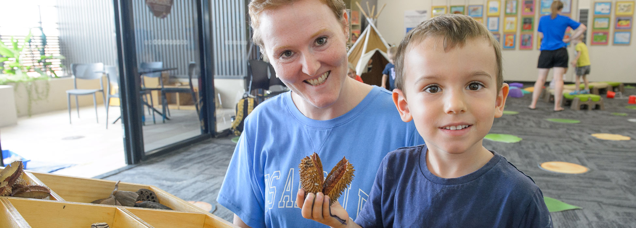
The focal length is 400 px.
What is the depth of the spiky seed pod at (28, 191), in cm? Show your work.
Opposite edges: (12, 189), (50, 192)
Real span ~ 8.9 cm
Apparent span = sqrt((50 - 12)**2 + (192 - 189)**2) = 38 px
Distance from the camera = focal length * real span / apparent span = 400 * 8.9 / 38 = 93.7 cm
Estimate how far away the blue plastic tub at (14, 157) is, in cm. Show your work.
Opposite edges: (2, 156), (30, 160)
Real span ~ 23.5 cm
Apparent span = sqrt((30 - 2)**2 + (160 - 156)**2) = 28 px
Distance from the camera = focal length * real span / apparent span = 400 * 23.5 / 28 = 335.7 cm
